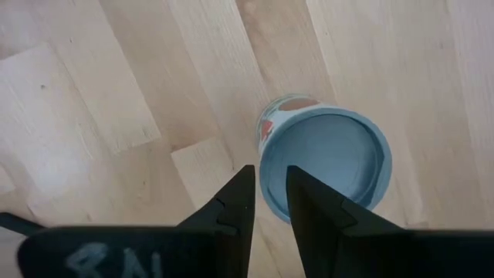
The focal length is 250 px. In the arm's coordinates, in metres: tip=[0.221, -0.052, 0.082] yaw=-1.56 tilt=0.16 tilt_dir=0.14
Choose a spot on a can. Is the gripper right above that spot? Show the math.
Can: at (324, 157)
Spot straight below the gripper: (268, 168)
Offset right in the picture ≈ 0.028 m
Offset up in the picture ≈ 0.005 m
Picture right, in the arm's axes = (cos(yaw), sin(yaw)) = (cos(-1.56), sin(-1.56)) = (0.011, -1.000)
Picture up, in the arm's axes = (-sin(yaw), cos(yaw)) = (1.000, 0.011)
Move = offset right * picture right + offset up * picture up = 0.028 * (0.011, -1.000) + 0.005 * (1.000, 0.011) = (0.005, -0.028) m
New position = tip + move = (0.221, -0.052) + (0.005, -0.028) = (0.226, -0.080) m
Length of the move = sqrt(0.005^2 + (-0.028)^2) = 0.028 m
Lined up (within 0.02 m)? 0.028 >= 0.02, so no
